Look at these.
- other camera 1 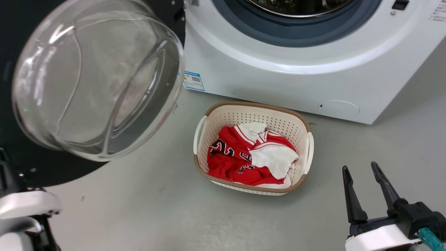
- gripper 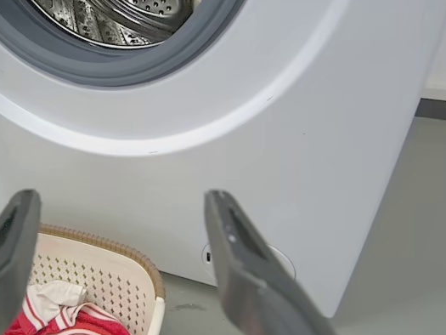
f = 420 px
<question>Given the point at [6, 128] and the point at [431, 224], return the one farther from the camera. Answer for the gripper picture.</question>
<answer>point at [431, 224]</answer>
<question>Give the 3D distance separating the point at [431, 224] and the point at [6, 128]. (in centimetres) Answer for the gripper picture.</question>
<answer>67.5</answer>
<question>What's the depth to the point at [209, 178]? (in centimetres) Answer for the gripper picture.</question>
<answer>47.3</answer>
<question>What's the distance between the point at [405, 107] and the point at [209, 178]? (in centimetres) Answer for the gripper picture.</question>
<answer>19.1</answer>
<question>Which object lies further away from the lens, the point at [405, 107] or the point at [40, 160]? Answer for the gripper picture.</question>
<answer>point at [40, 160]</answer>
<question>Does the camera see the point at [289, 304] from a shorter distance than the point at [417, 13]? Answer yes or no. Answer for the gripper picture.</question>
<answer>Yes.</answer>
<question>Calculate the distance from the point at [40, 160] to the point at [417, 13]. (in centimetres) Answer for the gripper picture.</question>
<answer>42.5</answer>
